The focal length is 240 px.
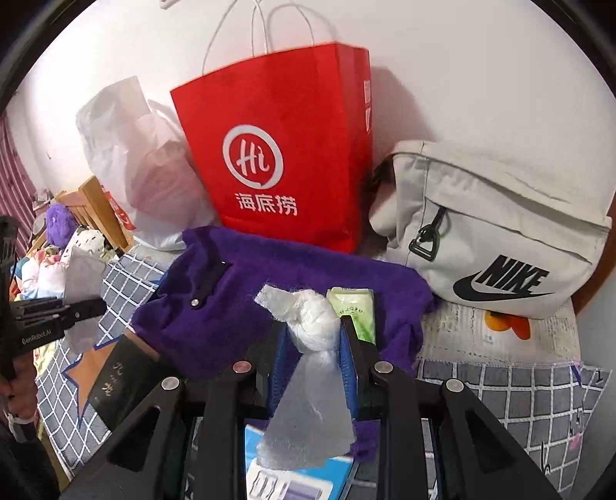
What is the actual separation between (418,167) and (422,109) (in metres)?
0.116

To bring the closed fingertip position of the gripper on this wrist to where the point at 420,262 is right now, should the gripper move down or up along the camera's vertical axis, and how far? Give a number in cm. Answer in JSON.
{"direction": "up", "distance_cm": 3.6}

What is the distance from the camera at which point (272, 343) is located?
93 millimetres

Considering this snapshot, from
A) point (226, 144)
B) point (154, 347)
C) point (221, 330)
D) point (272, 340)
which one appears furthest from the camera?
point (221, 330)

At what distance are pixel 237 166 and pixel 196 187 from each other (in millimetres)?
135

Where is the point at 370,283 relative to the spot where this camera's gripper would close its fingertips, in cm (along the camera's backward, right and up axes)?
(-14.5, 6.8, 1.0)

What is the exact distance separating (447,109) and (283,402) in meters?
0.345

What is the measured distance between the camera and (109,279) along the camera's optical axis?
1.186 feet

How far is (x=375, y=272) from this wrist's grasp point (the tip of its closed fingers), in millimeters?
163

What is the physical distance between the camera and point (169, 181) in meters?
0.312

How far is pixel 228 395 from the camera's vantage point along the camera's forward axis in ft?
0.199

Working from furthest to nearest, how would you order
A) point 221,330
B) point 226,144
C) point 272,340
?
point 221,330
point 226,144
point 272,340

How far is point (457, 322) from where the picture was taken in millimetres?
245

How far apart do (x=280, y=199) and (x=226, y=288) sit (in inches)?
5.50

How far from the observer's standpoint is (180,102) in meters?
0.217

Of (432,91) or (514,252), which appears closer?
(514,252)

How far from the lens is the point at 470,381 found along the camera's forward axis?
0.624 feet

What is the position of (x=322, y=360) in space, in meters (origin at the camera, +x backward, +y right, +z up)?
(-0.100, 0.004, -0.044)

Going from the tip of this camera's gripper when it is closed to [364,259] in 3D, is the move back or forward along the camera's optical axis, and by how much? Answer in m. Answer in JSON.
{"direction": "forward", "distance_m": 0.154}

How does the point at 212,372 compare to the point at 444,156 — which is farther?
the point at 212,372

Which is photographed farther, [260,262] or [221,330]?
[260,262]

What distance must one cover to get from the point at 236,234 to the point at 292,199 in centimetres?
12.2

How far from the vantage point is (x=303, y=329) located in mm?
107

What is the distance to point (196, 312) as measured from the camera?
11.46 inches

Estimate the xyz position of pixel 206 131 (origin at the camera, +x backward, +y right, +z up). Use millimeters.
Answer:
(-242, -133, 162)

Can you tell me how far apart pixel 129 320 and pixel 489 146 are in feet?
1.988

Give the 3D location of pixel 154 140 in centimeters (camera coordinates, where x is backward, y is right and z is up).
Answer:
(-27.2, -24.5, 18.8)
